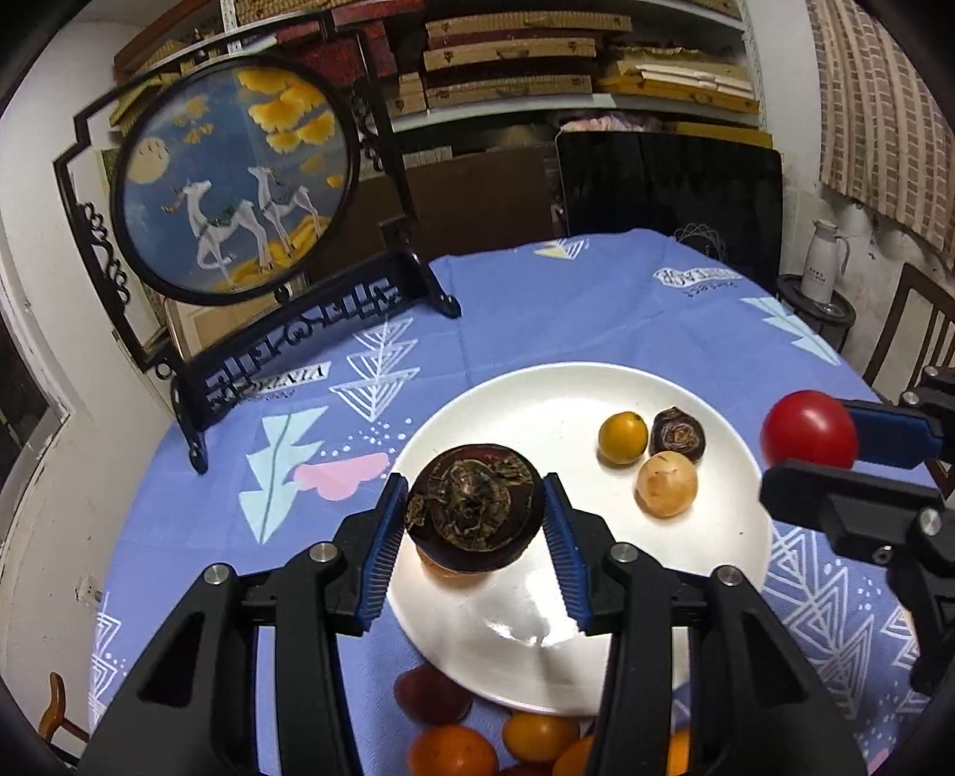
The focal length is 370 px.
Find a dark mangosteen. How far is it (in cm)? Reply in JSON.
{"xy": [476, 505], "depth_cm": 9.7}
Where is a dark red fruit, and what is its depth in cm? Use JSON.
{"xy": [430, 693], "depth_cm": 13.5}
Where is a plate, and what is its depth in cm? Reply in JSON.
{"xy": [538, 406], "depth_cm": 29.6}
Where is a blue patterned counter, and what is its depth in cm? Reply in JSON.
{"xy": [508, 299], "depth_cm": 48.0}
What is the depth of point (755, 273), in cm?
107.8
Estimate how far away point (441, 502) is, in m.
0.10
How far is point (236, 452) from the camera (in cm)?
34.3
